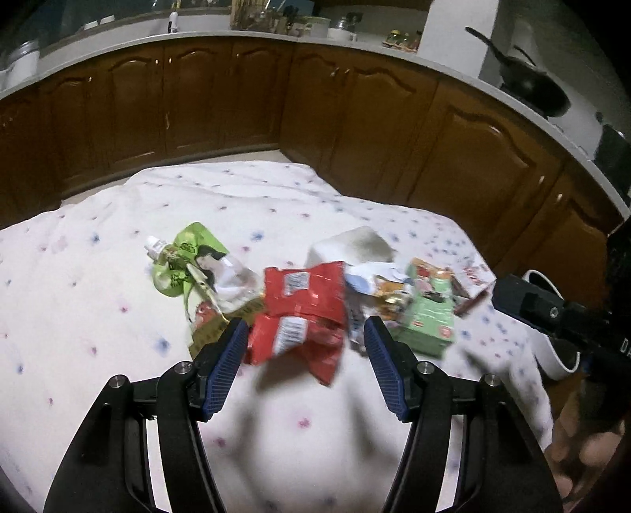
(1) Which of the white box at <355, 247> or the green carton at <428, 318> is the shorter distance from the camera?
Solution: green carton
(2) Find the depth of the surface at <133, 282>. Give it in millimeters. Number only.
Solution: 183
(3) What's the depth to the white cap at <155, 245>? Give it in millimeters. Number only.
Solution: 197
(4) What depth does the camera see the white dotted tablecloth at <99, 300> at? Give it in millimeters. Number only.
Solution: 161
